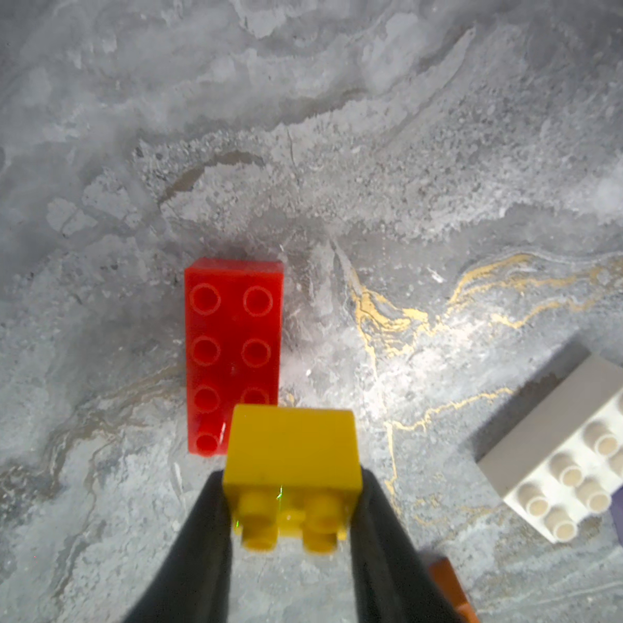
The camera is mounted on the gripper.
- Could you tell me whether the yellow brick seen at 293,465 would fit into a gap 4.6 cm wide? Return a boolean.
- True
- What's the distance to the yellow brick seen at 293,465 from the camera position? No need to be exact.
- Approx. 3 in.
